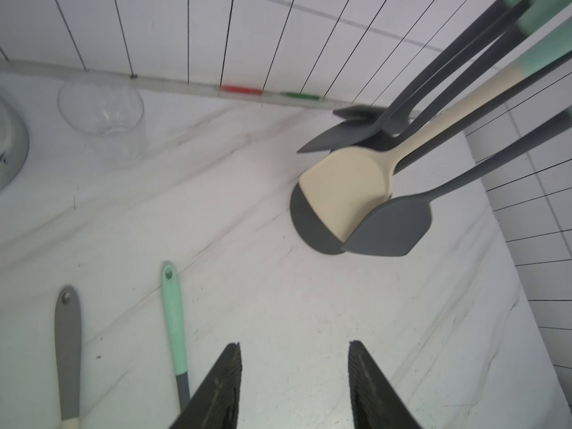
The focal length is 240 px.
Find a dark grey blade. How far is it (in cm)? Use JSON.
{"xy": [394, 227], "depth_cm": 27.3}
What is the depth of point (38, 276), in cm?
24.8
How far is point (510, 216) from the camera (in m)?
0.605
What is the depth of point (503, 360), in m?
0.484
